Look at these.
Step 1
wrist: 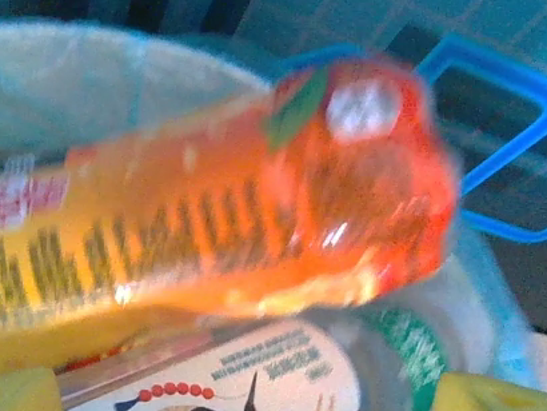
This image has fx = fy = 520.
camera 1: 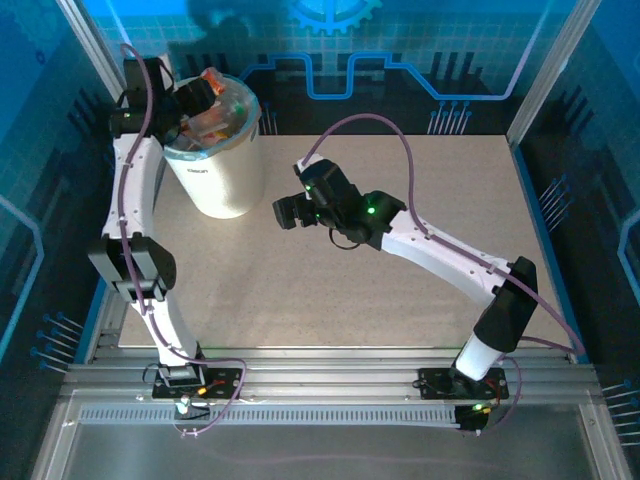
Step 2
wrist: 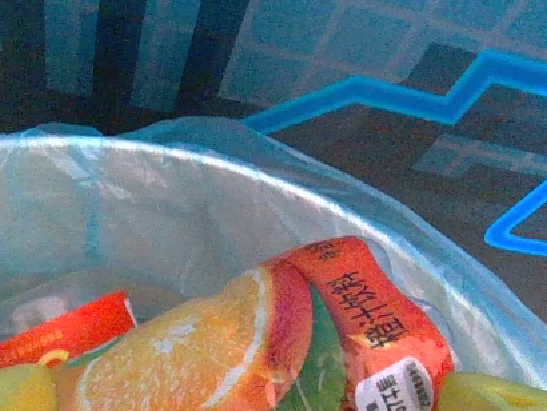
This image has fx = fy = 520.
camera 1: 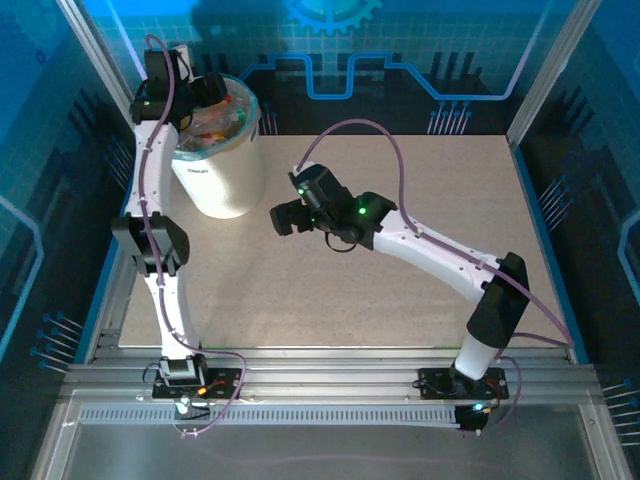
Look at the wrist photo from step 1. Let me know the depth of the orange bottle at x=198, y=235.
124 mm

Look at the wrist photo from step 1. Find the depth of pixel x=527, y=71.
335 mm

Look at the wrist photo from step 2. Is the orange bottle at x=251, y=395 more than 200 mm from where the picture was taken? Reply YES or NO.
NO

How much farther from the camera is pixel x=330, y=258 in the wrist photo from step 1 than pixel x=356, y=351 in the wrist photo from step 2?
26 mm

